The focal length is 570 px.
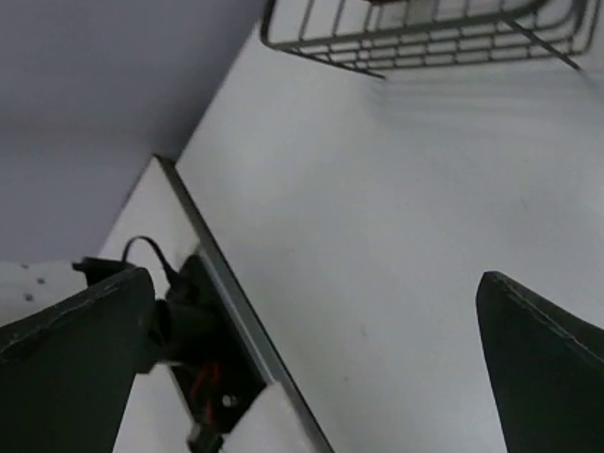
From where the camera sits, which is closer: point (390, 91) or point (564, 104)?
point (564, 104)

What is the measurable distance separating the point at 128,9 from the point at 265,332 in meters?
0.406

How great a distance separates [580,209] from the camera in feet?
1.124

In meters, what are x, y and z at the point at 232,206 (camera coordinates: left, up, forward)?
(0.076, 0.023, 0.632)

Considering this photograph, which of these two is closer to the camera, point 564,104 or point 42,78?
point 564,104

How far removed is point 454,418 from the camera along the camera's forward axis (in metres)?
0.376

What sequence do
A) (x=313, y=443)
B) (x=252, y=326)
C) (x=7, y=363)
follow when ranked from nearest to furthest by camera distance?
1. (x=7, y=363)
2. (x=313, y=443)
3. (x=252, y=326)

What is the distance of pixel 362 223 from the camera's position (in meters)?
0.479

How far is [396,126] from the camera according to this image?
47.5cm

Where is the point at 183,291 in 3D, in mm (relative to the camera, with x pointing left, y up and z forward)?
(130, -71, 636)

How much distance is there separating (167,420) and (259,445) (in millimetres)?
165

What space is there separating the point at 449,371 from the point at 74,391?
319 mm

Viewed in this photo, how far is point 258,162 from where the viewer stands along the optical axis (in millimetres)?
614

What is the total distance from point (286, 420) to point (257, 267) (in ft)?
0.506

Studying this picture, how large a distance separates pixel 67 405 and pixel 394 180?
382mm

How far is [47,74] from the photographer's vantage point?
0.667 meters

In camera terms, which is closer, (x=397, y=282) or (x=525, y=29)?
(x=525, y=29)

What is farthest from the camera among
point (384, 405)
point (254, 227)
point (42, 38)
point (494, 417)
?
point (42, 38)

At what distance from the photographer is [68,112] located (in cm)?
70.4

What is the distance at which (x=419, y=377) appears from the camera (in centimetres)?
40.3

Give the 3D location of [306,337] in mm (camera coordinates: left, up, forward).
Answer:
(-4, -97, 498)

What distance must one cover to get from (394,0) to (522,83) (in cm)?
13.5

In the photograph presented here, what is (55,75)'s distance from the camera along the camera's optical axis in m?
0.672
